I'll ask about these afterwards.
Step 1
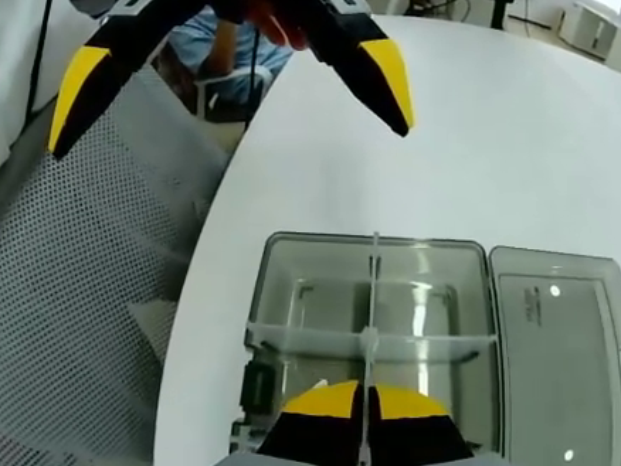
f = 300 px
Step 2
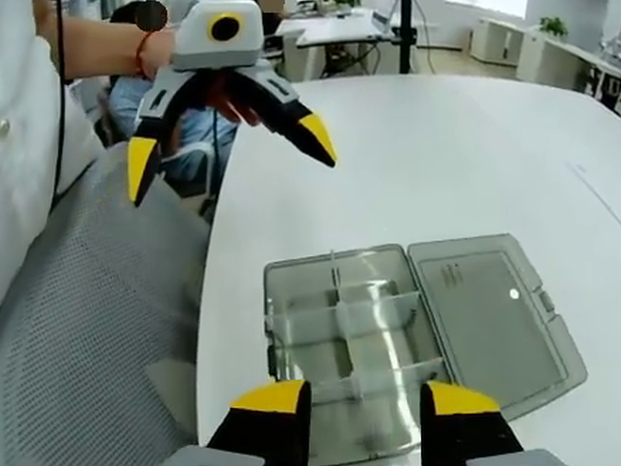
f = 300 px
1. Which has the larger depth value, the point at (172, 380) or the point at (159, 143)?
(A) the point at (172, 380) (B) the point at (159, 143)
A
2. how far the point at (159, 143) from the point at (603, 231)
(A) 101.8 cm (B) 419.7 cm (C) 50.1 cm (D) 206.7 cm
C
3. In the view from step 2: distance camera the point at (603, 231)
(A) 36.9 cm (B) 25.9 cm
B
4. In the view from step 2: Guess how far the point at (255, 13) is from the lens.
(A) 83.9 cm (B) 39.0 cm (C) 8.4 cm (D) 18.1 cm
D
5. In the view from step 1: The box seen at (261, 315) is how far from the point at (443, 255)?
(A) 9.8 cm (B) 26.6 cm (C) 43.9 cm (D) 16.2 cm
A
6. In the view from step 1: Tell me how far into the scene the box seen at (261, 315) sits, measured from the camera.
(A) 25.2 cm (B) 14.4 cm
B
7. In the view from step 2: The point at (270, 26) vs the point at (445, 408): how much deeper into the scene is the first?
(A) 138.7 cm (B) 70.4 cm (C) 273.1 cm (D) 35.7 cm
C
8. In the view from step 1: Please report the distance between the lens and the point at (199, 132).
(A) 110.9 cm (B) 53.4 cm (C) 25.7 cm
C
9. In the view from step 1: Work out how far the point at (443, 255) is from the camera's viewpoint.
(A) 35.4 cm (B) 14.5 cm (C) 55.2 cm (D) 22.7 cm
B
